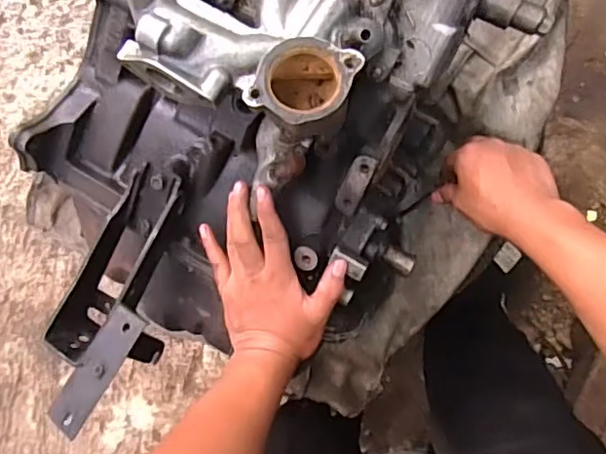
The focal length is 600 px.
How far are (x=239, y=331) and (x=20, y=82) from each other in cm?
108.2

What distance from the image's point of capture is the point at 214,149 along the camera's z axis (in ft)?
1.745

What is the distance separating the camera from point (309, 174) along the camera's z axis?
536mm

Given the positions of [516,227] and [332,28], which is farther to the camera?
[516,227]

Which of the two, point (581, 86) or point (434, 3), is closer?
point (434, 3)

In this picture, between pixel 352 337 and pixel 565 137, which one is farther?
pixel 565 137

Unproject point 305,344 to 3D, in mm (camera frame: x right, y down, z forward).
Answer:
(1, 99, 526)

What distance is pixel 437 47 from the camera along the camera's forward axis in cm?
45.8

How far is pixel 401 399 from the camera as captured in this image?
1.236 m

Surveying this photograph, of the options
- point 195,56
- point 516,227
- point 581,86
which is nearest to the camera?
point 195,56

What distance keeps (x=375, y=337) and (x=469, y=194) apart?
215 millimetres

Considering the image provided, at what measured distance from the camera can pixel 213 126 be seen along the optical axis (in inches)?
21.52

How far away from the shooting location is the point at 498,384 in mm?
1062

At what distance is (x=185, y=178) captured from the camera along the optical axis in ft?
1.838

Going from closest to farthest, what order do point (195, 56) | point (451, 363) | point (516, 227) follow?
point (195, 56)
point (516, 227)
point (451, 363)

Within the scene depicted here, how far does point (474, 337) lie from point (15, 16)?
119.4 cm

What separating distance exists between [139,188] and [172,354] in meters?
0.860

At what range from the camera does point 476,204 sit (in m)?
0.530

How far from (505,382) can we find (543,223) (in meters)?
0.660

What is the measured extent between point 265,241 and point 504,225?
0.643 ft

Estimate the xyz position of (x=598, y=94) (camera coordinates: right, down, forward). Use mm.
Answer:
(577, -264, 1200)

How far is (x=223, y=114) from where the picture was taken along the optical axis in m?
0.542

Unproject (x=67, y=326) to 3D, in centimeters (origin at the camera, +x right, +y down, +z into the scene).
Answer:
(-21.9, 9.2, 55.5)
